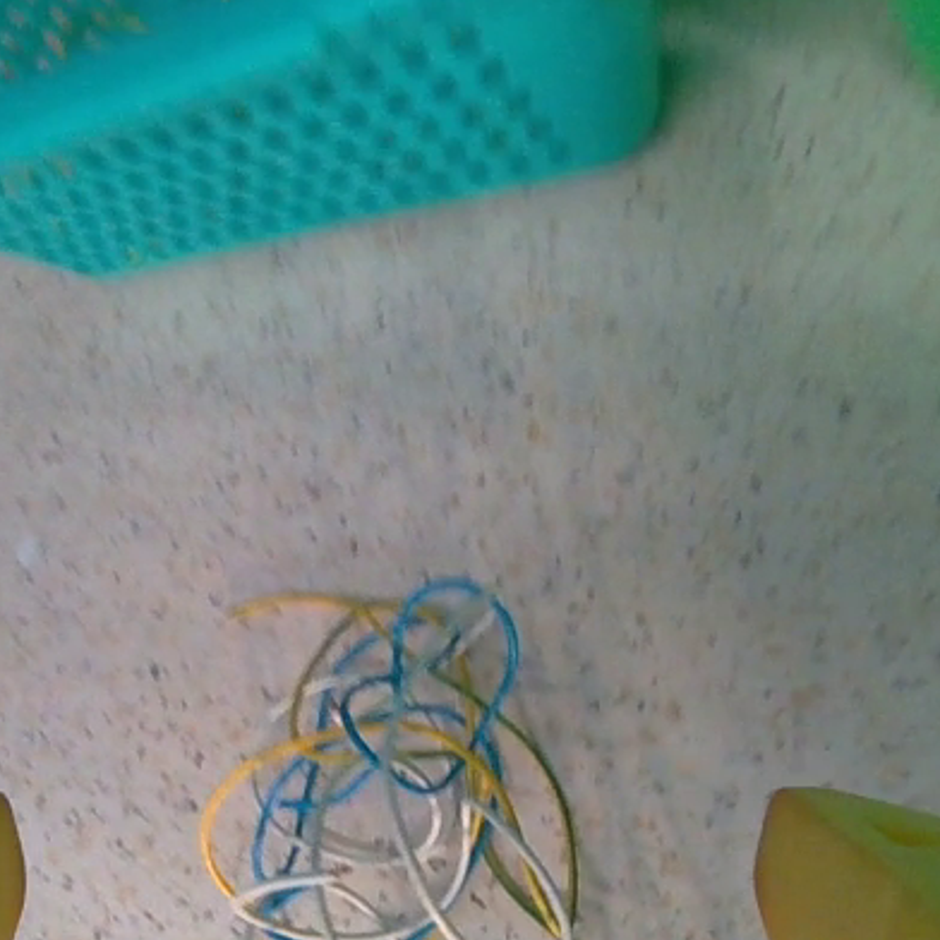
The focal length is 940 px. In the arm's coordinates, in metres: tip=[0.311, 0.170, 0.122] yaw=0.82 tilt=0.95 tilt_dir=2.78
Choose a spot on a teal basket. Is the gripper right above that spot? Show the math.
Teal basket: at (77, 87)
Where the gripper would land: (653, 860)
Offset right in the picture: about -0.063 m
Offset up in the picture: about 0.132 m
Picture right, in the arm's axes = (cos(yaw), sin(yaw)) = (cos(0.82), sin(0.82)) = (0.682, 0.731)
Picture up, in the arm's axes = (-sin(yaw), cos(yaw)) = (-0.731, 0.682)
Move = offset right * picture right + offset up * picture up = -0.063 * (0.682, 0.731) + 0.132 * (-0.731, 0.682) = (-0.139, 0.044) m
Target = tip + move = (0.311, 0.170) + (-0.139, 0.044) = (0.172, 0.214) m
Distance to move = sqrt((-0.139)^2 + 0.044^2) = 0.146 m
Lined up (within 0.02 m)? 0.146 >= 0.02, so no
